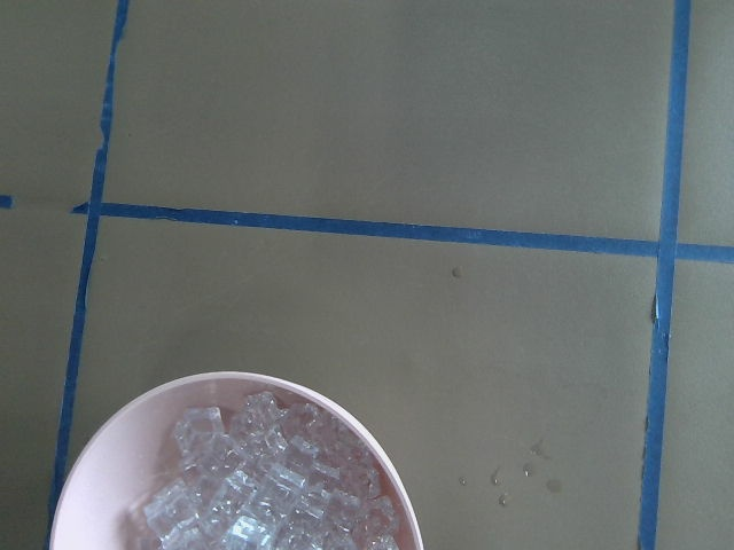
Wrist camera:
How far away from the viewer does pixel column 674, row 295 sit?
~336 mm

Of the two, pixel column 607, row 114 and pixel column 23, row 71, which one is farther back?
pixel column 23, row 71

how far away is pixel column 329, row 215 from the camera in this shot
~374 mm

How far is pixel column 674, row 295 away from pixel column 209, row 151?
~333 mm

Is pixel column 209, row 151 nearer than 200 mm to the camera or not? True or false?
false

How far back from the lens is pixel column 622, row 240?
~343 mm

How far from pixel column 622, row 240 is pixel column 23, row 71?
~467 mm

